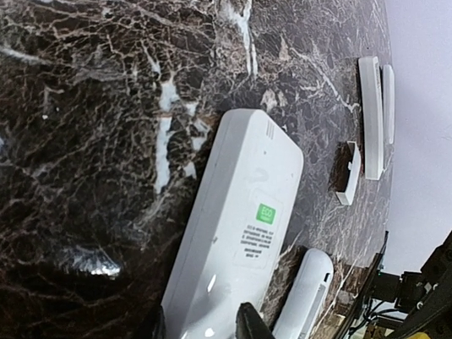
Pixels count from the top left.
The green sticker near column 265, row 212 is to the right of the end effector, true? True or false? true
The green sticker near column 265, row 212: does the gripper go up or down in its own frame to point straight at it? up
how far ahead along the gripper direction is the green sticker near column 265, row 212 about 3.6 centimetres
